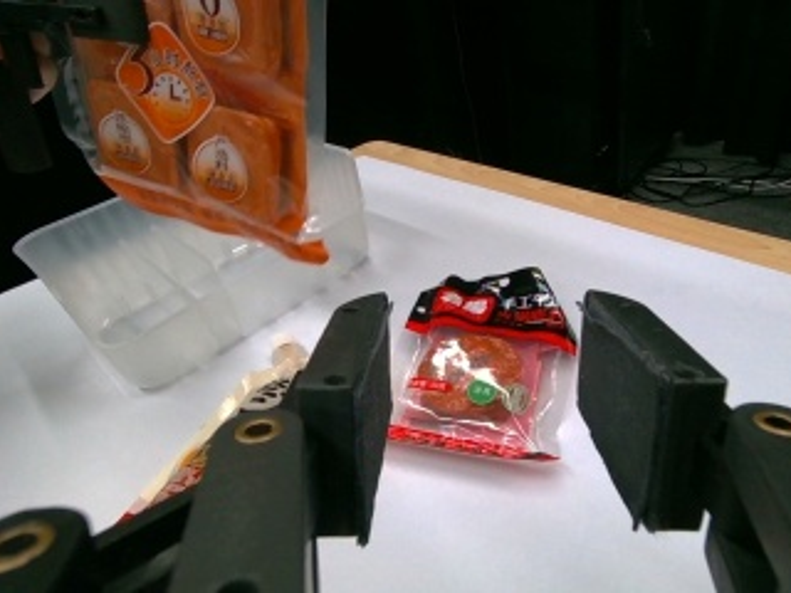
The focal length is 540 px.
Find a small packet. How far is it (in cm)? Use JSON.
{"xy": [480, 406], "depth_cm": 29.4}
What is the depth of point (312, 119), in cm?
29.1
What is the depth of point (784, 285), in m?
0.364
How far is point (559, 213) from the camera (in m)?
0.490
